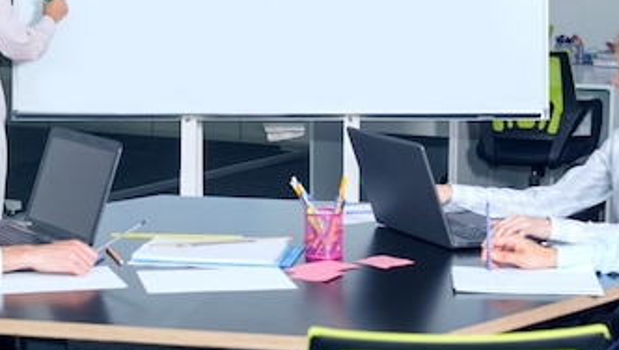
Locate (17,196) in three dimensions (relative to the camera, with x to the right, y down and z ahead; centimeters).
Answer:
(-146, 11, 687)

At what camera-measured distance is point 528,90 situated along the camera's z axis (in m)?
4.76

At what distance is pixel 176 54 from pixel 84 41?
32 centimetres

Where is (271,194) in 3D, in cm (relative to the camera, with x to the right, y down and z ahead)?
(-21, 11, 766)

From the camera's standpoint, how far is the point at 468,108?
4.78m

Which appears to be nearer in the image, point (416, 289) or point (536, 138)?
point (416, 289)

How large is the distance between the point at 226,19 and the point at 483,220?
1.74 m

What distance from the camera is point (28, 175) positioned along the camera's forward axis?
698 centimetres

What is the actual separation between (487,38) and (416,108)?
341 millimetres

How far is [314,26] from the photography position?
4763 mm

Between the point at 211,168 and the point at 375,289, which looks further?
the point at 211,168

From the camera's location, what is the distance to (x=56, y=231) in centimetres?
312

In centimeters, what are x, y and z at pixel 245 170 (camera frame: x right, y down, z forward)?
(-39, -3, 827)

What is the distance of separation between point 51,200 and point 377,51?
73.4 inches

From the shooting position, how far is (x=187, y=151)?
4762 mm

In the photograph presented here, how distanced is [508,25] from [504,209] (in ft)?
4.52

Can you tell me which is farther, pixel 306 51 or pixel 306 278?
pixel 306 51

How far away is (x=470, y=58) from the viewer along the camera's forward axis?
4752 mm

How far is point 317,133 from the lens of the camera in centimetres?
522

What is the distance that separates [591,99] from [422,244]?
3.52m

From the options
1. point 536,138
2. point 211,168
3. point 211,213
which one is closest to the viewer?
point 211,213

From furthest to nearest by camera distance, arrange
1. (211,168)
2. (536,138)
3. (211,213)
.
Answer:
1. (211,168)
2. (536,138)
3. (211,213)

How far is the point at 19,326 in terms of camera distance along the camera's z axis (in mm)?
2467
